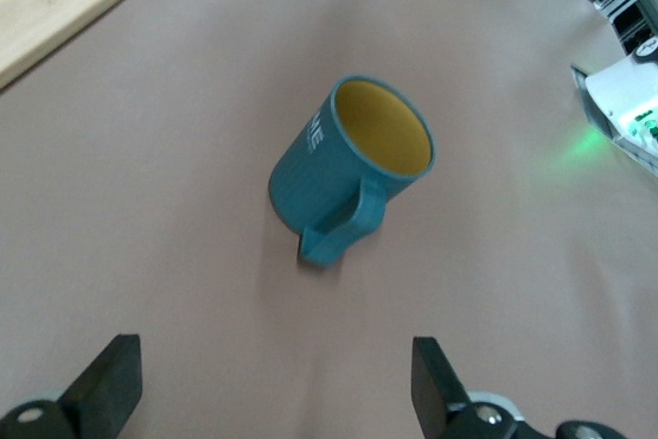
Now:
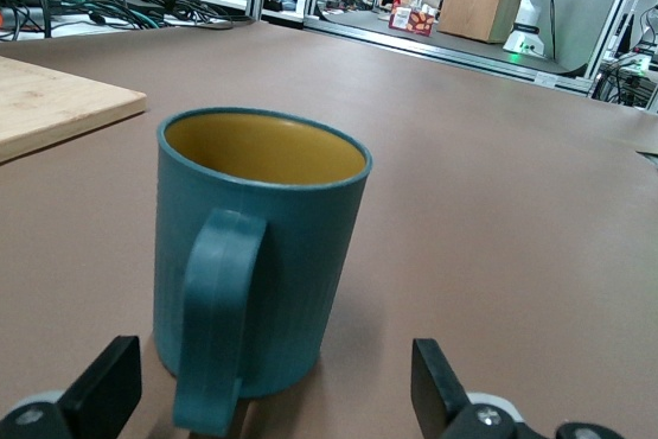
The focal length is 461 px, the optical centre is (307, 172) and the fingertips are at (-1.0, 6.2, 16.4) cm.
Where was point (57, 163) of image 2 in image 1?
[146, 11]
